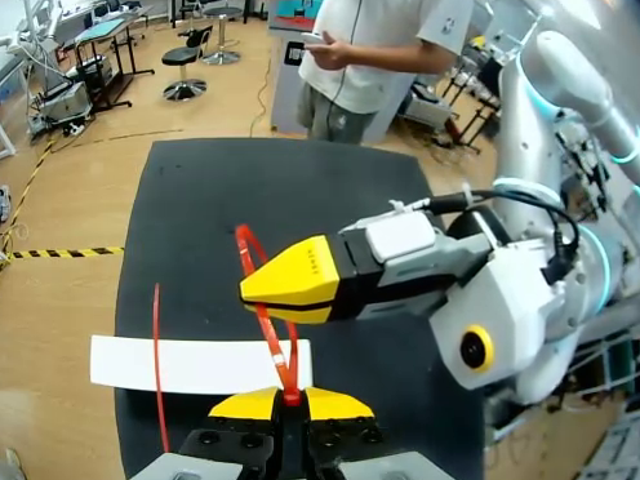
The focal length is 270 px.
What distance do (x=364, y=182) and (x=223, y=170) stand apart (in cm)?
30.8

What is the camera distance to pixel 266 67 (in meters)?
2.257

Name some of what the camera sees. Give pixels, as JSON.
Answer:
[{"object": "red tape", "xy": [263, 307]}]

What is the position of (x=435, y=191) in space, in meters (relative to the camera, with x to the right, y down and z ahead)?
(0.864, -0.376, 1.904)

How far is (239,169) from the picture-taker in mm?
542

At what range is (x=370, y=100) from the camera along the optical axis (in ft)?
2.410

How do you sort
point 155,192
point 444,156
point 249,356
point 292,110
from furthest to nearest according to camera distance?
point 444,156, point 292,110, point 155,192, point 249,356

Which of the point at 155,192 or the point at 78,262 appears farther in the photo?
the point at 78,262

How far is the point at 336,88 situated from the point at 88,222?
142.9 cm

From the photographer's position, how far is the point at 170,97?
172.9cm

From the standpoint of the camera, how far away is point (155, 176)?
0.487m

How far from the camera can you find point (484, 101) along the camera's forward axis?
129.64 inches

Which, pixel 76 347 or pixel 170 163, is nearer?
pixel 170 163

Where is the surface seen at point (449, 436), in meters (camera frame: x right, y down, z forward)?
(0.262, 0.363, 0.380)

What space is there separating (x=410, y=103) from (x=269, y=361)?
88.56 inches

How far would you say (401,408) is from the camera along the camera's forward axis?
392mm

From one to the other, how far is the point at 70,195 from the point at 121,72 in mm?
1495

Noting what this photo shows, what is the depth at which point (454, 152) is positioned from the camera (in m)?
2.298
